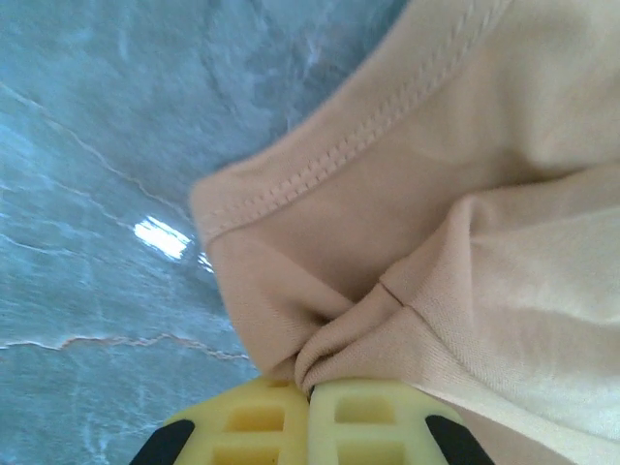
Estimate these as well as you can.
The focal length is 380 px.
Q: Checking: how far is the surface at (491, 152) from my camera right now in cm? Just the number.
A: 8.6
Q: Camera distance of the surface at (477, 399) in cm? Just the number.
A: 9.4
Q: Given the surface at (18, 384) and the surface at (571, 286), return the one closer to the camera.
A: surface at (571, 286)
